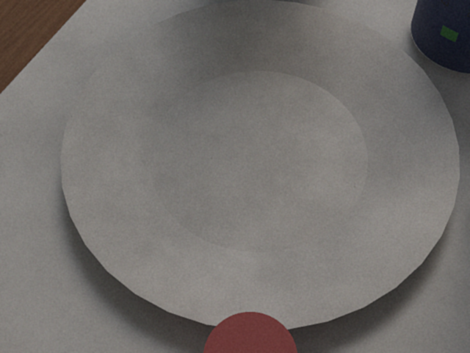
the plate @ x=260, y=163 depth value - 0.345 meters.
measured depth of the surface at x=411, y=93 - 0.354 meters.
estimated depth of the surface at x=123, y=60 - 0.370 meters.
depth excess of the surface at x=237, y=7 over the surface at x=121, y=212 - 0.067 meters.
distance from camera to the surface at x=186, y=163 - 0.346 meters.
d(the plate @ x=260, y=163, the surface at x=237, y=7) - 0.104 meters.
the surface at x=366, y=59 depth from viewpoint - 0.370 meters.
